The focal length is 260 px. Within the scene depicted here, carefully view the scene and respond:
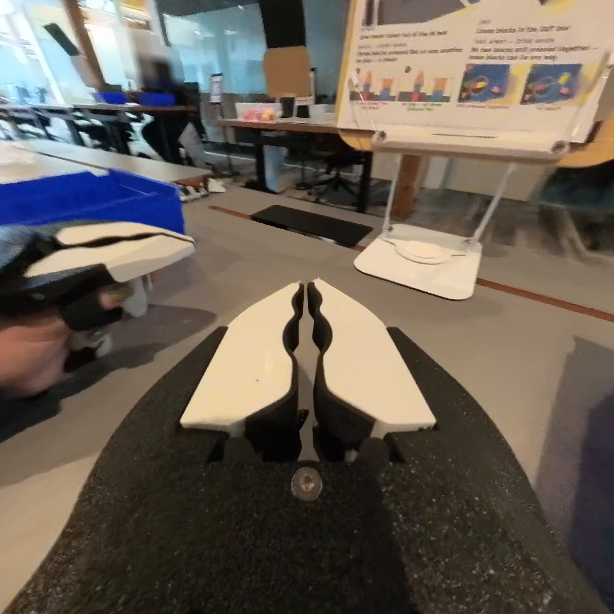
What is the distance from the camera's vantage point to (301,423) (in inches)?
8.03

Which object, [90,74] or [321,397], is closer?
[321,397]

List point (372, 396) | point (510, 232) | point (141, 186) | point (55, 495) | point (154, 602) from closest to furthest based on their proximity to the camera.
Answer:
point (154, 602), point (372, 396), point (55, 495), point (141, 186), point (510, 232)

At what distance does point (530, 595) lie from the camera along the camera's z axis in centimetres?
3.6

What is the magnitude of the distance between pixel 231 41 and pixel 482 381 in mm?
5557

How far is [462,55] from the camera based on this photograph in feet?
0.963

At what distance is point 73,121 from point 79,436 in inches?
201.35

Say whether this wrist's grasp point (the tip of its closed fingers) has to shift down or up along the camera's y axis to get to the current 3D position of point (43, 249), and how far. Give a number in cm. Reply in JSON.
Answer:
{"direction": "up", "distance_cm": 2.8}

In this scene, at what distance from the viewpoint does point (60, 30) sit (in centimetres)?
225.1

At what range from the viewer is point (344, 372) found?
0.076 meters

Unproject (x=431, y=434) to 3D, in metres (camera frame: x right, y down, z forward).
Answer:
(0.029, 0.030, 0.060)

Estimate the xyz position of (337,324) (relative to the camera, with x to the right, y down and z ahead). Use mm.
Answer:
(11, 6, 94)

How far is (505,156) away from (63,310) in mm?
448

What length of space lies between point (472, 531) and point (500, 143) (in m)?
0.386

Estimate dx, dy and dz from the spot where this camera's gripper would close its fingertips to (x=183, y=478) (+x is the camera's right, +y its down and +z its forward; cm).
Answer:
(-2.3, 4.4, -9.3)

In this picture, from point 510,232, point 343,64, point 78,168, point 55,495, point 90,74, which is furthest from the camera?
point 90,74

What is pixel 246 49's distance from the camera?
378.8cm

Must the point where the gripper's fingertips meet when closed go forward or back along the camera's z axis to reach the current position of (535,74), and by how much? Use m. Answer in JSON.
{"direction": "forward", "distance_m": 0.135}

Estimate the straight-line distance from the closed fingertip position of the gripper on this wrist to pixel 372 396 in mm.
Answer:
83

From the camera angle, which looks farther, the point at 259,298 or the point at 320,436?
the point at 259,298

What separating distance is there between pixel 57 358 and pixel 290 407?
22.6 cm

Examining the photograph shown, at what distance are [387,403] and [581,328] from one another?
37.6cm

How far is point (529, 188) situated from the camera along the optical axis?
2.890 metres

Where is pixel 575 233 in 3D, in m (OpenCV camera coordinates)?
(2.347, -0.644, 2.252)

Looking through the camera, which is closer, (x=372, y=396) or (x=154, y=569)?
(x=154, y=569)

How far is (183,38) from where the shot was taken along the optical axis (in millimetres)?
4175

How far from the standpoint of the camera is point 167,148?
9.501ft
